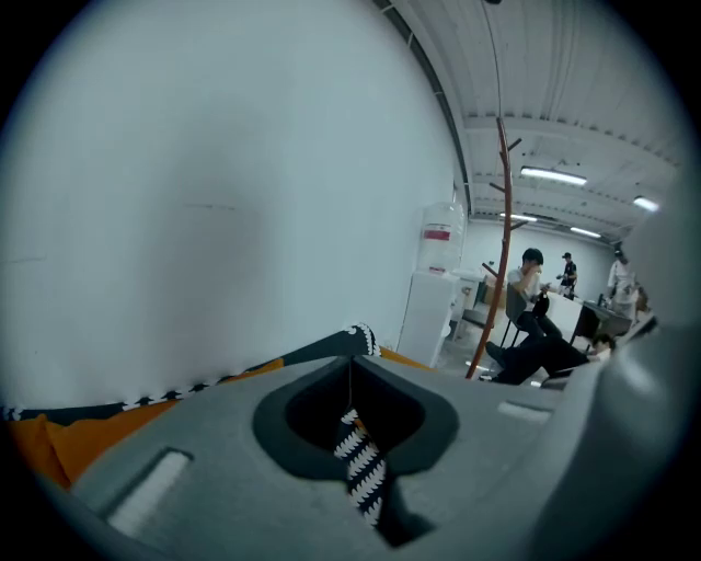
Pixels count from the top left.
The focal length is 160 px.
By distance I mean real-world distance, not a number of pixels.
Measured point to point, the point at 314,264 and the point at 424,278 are 32 inches apart.
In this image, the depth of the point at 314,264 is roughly 17 inches.
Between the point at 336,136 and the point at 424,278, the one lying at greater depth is the point at 424,278.
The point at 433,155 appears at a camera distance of 42 inches.
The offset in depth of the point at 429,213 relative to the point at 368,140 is 20 inches.
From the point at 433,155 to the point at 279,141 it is 52 inches.
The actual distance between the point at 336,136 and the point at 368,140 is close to 7 inches.
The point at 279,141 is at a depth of 11 inches.
